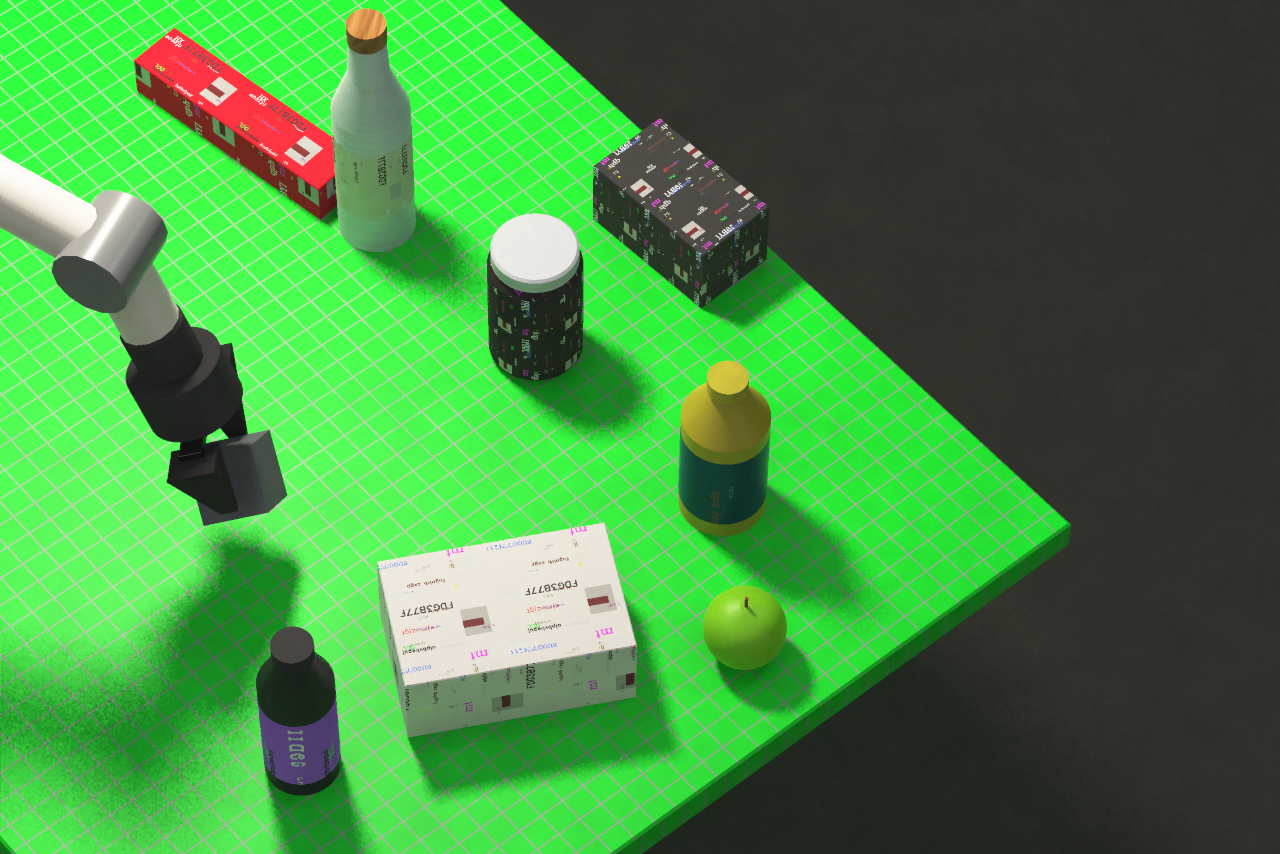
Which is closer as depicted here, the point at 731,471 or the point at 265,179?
the point at 731,471

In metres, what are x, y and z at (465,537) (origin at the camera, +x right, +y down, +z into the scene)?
(-0.128, 0.081, 3.239)

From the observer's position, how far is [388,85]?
326.8 centimetres

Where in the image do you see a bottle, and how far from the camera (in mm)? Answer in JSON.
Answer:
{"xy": [372, 142], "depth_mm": 3289}

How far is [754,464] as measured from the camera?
125.32 inches

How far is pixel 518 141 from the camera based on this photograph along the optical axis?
346.2cm

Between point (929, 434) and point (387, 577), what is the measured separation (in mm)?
440

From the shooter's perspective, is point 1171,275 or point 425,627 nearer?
point 425,627

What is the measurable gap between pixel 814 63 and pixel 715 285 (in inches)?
39.30

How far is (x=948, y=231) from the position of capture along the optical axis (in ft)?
13.773

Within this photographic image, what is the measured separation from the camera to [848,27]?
4348mm

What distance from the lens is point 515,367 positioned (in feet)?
10.858

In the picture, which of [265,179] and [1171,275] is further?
[1171,275]

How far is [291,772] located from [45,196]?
43.8 centimetres

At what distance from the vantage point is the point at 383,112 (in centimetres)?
327.5

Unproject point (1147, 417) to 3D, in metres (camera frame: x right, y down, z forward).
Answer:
(0.468, -0.009, 4.072)

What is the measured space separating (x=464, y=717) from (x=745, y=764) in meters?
0.202

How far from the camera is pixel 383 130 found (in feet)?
10.770
